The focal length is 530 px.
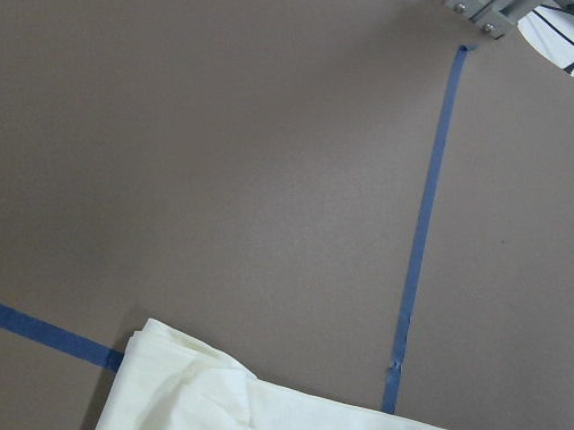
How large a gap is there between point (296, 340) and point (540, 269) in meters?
0.228

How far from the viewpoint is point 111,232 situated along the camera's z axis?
0.929 ft

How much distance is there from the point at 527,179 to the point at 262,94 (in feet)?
0.802

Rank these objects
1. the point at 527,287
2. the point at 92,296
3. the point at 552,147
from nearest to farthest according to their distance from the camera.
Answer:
the point at 92,296
the point at 527,287
the point at 552,147

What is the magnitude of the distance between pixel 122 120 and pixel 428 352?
0.244 metres

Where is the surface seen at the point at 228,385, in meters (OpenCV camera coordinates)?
(-0.032, 0.092, 0.284)

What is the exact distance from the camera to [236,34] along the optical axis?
1.193 feet

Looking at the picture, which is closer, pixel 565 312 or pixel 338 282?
pixel 338 282

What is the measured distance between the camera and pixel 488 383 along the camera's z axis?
36.8cm

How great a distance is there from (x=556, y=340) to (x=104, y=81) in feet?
1.221

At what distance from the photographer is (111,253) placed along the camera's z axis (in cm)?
28.0

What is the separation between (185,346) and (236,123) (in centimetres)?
14.5

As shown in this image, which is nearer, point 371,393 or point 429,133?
point 371,393

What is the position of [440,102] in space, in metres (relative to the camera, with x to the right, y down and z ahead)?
(0.123, -0.091, 0.435)

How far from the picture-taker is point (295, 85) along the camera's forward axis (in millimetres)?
374

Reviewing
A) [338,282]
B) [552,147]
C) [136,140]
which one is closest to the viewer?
[136,140]

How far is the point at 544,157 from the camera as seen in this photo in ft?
1.558

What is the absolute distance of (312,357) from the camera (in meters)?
0.315

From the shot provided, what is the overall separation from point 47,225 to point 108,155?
5.3cm

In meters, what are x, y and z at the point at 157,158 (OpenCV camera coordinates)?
(-0.076, -0.033, 0.309)

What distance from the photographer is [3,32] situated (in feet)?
0.953

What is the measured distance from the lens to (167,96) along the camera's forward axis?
0.325 meters

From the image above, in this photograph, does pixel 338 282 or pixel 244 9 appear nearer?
pixel 338 282
